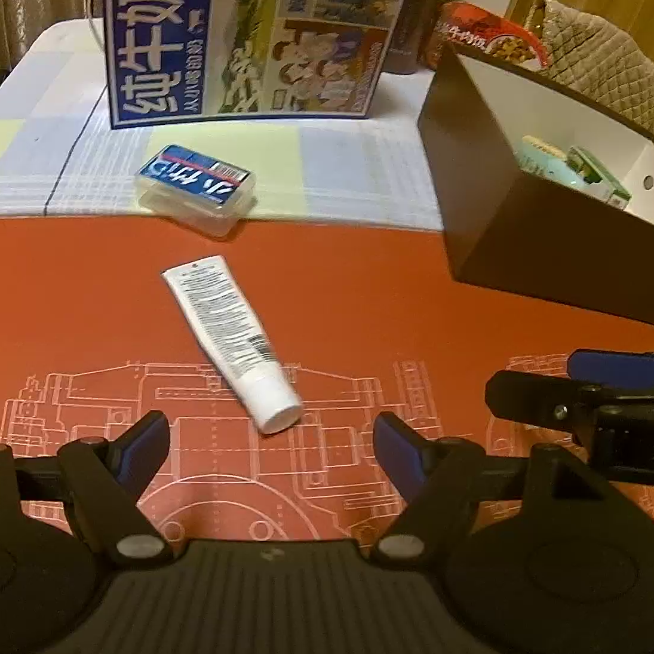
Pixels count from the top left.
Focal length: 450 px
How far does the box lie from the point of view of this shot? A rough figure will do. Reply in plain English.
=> The camera is separated from the box by 31 cm.
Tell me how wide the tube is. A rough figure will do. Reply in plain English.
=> The estimated width of the tube is 4 cm.
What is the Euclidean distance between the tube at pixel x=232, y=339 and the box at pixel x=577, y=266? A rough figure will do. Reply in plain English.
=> Measured point to point, the tube and the box are 29 cm apart.
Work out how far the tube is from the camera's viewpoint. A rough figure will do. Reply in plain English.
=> The estimated depth of the tube from the camera is 27 cm.
